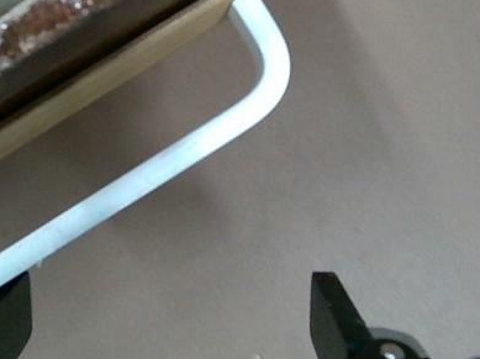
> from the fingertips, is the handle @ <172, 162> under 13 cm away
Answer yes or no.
Yes
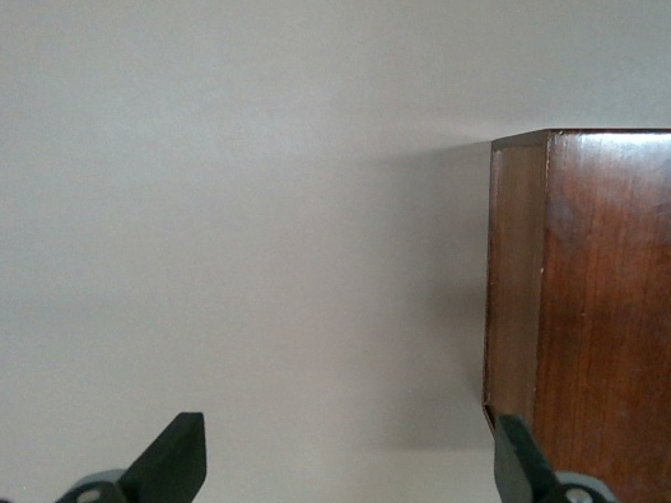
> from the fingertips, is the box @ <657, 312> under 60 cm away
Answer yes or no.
Yes
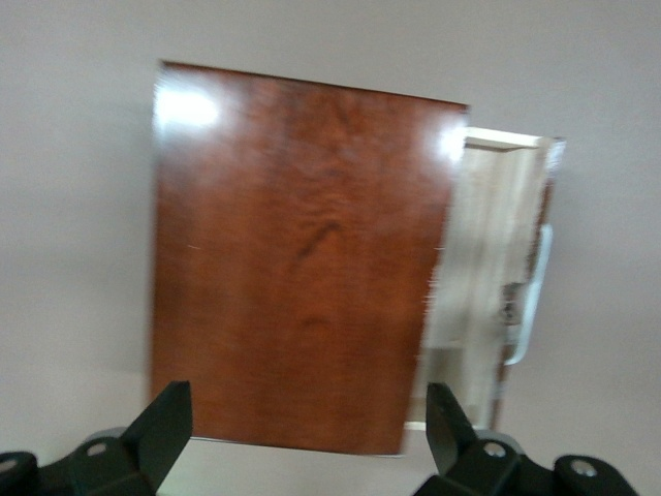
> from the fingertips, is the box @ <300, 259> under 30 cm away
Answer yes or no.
Yes
